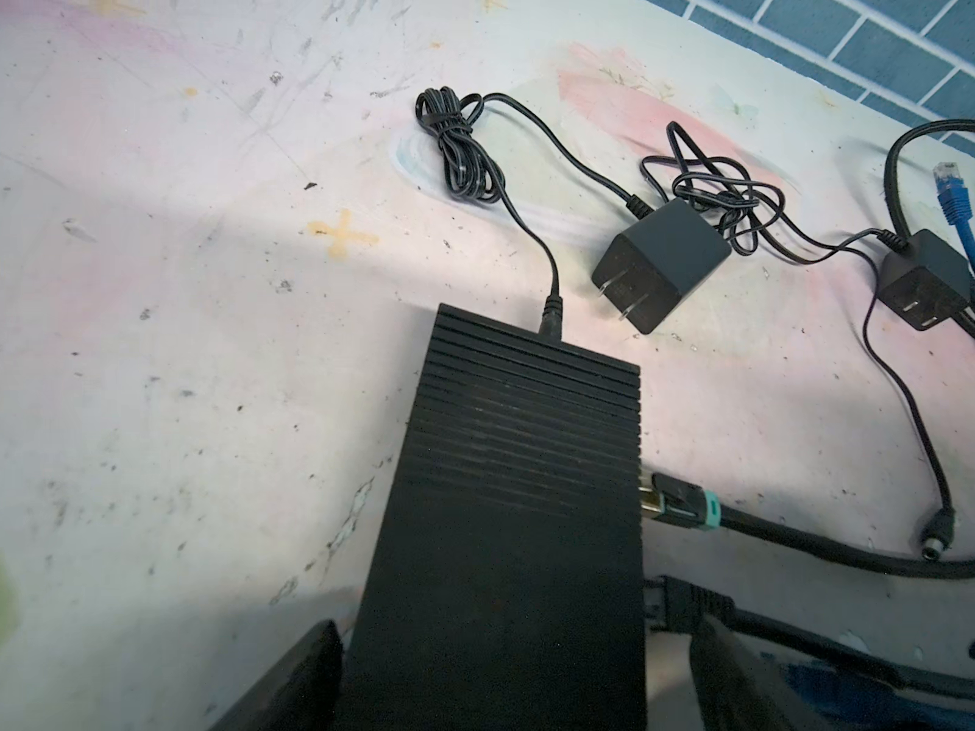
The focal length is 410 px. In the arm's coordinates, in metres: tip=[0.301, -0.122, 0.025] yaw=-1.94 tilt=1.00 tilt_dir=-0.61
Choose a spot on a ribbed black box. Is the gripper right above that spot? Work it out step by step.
Ribbed black box: pixel (499, 638)
Where the gripper would land: (510, 637)
Offset right in the picture ≈ -0.005 m
Offset up in the picture ≈ 0.000 m
Picture right, in the arm's axes = (cos(yaw), sin(yaw)) = (cos(-1.94), sin(-1.94)) = (-0.361, -0.933)
Picture up, in the arm's axes = (-sin(yaw), cos(yaw)) = (0.933, -0.361)
Move = offset right * picture right + offset up * picture up = -0.005 * (-0.361, -0.933) + 0.000 * (0.933, -0.361) = (0.002, 0.005) m
New position = tip + move = (0.301, -0.122) + (0.002, 0.005) = (0.303, -0.117) m
Distance to move = sqrt(0.002^2 + 0.005^2) = 0.005 m
Lined up (within 0.02 m)? 0.005 < 0.02, so yes
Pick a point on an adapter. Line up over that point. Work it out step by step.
Adapter: pixel (670, 250)
Where the gripper would land: (510, 637)
Offset right in the picture ≈ 0.065 m
Offset up in the picture ≈ 0.126 m
Picture right, in the arm's axes = (cos(yaw), sin(yaw)) = (cos(-1.94), sin(-1.94)) = (-0.361, -0.933)
Picture up, in the arm's axes = (-sin(yaw), cos(yaw)) = (0.933, -0.361)
Move = offset right * picture right + offset up * picture up = 0.065 * (-0.361, -0.933) + 0.126 * (0.933, -0.361) = (0.094, -0.106) m
New position = tip + move = (0.301, -0.122) + (0.094, -0.106) = (0.395, -0.228) m
Distance to move = sqrt(0.094^2 + (-0.106)^2) = 0.142 m
Lined up to begin with (within 0.02 m)? 0.142 >= 0.02, so no
